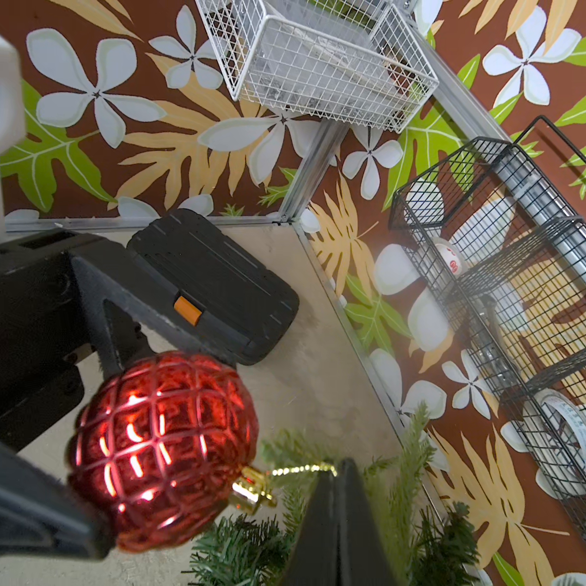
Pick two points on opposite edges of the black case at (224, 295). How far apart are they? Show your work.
Real span ~ 24.2 cm
Endpoints: (143, 230), (279, 339)
Span in pixels = sqrt((279 - 143)**2 + (339 - 230)**2) = 174 px
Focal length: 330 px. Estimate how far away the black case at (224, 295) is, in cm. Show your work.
Depth = focal length * real span / span in pixels = 330 * 24.2 / 174 = 45.9 cm
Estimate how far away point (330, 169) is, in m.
0.678
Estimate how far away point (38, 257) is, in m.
0.119
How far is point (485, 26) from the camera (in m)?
0.414
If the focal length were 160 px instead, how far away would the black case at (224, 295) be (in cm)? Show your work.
Depth = focal length * real span / span in pixels = 160 * 24.2 / 174 = 22.3 cm
